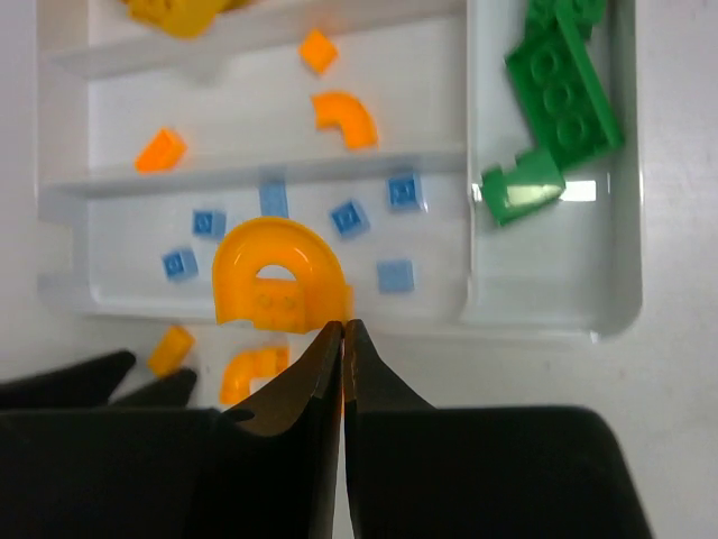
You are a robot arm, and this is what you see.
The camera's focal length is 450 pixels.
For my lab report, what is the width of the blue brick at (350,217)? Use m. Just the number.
0.018
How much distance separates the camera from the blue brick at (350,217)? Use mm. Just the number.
229
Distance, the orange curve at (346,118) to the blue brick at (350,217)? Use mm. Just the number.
53
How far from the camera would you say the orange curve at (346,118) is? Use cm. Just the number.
23.3
